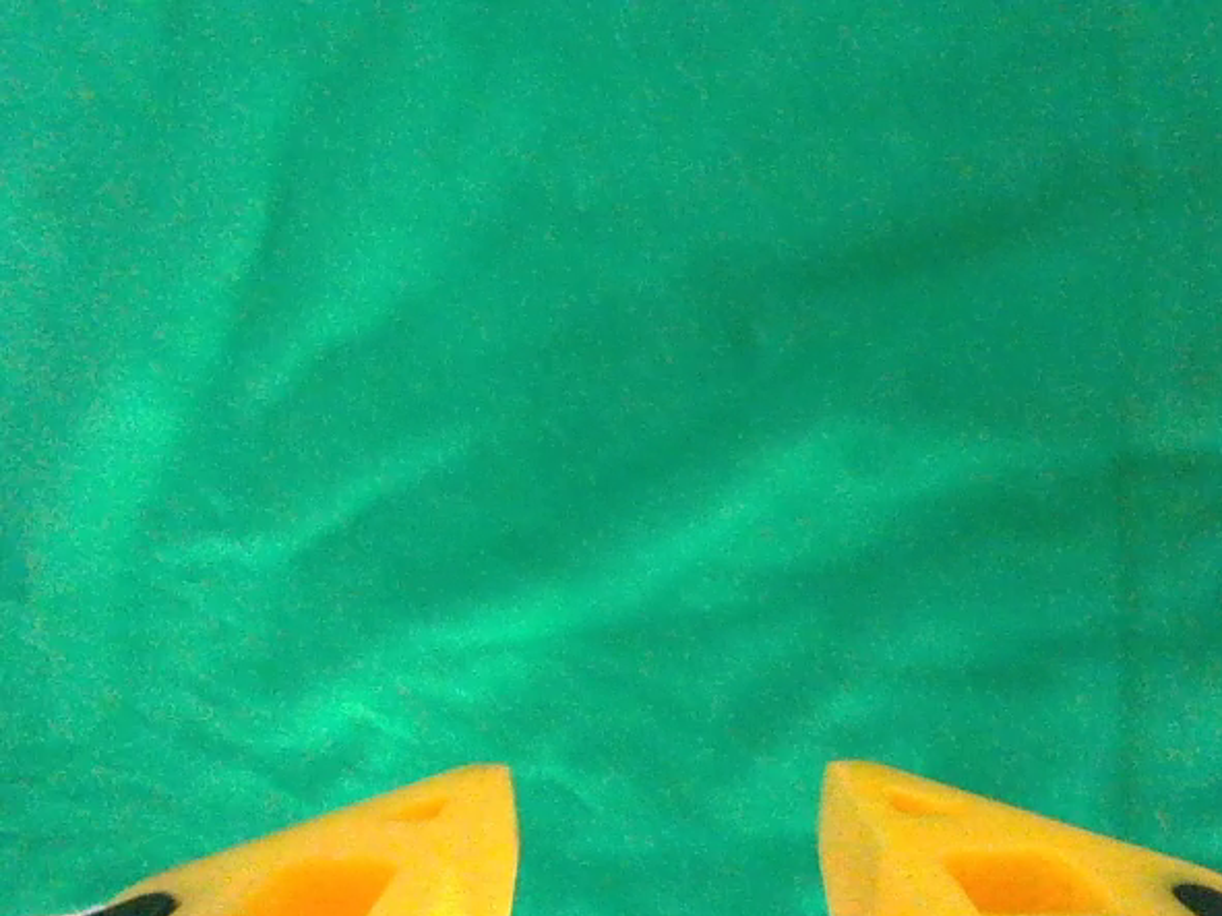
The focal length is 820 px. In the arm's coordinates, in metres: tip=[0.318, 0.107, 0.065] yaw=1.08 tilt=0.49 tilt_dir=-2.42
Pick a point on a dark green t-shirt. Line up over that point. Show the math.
Dark green t-shirt: pixel (662, 373)
Spot straight below the gripper: (802, 625)
Offset right in the picture ≈ -0.026 m
Offset up in the picture ≈ 0.042 m
Picture right, in the arm's axes = (cos(yaw), sin(yaw)) = (cos(1.08), sin(1.08)) = (0.471, 0.882)
Picture up, in the arm's axes = (-sin(yaw), cos(yaw)) = (-0.882, 0.471)
Move = offset right × picture right + offset up × picture up = -0.026 × (0.471, 0.882) + 0.042 × (-0.882, 0.471) = (-0.049, -0.003) m
New position = tip + move = (0.318, 0.107) + (-0.049, -0.003) = (0.269, 0.104) m
Length of the move = √((-0.049)² + (-0.003)²) = 0.049 m
Lined up already (within 0.02 m)? 0.049 ≥ 0.02, so no
